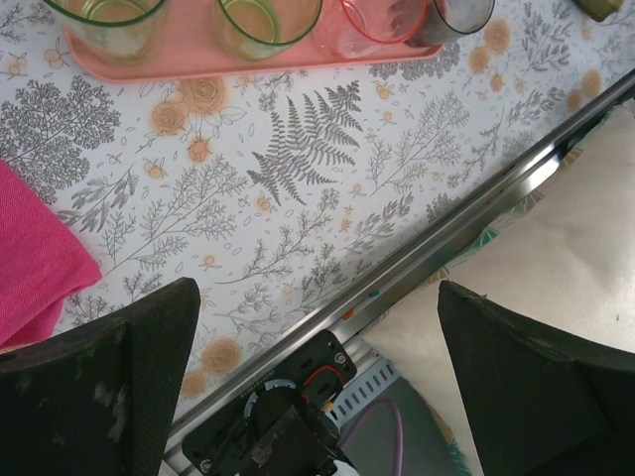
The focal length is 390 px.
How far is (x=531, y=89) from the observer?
1.662ft

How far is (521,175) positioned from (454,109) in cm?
13.8

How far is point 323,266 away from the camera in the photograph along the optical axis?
434 millimetres

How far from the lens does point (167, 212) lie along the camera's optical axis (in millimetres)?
368

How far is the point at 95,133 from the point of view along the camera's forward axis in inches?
13.33

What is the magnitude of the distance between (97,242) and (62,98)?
0.413 feet

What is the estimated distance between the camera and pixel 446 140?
18.50 inches

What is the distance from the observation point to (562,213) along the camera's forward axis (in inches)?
16.22

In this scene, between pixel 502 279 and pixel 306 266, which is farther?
pixel 306 266

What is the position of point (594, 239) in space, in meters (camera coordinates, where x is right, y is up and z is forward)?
(0.287, -0.001, 0.392)

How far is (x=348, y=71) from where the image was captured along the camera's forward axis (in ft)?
1.358

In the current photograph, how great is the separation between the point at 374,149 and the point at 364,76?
78 millimetres

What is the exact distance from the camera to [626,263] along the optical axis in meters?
0.384

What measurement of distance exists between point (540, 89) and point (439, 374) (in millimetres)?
404

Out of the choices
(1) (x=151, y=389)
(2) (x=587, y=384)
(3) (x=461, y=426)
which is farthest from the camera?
(3) (x=461, y=426)

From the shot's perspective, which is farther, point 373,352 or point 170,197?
point 373,352

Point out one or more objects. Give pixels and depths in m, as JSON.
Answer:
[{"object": "metal rail", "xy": [466, 209], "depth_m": 0.492}]

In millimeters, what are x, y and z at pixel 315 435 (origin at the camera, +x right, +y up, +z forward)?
(1, -155, 305)
